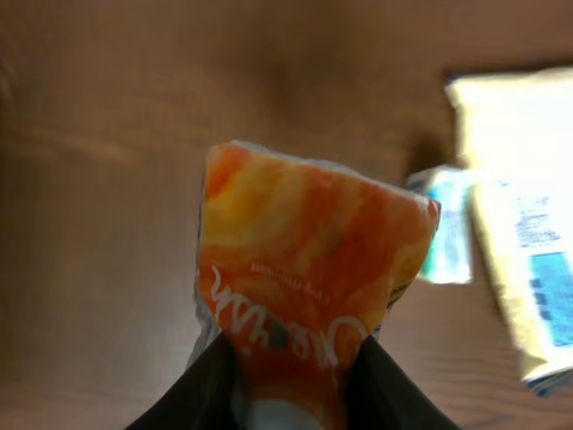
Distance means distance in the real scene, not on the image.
* **range point (319,372) to point (50,409):** 30 cm
* **point (519,282)/point (320,200) farther from lens:** point (519,282)
* **nearest pick (point (340,195), point (34,124)):** point (340,195)
* **point (139,221) distance from lens:** 29 cm
* **point (139,221) / point (320,200) distance:** 24 cm
* **relative depth point (50,409) wrt point (319,372):** 21 cm
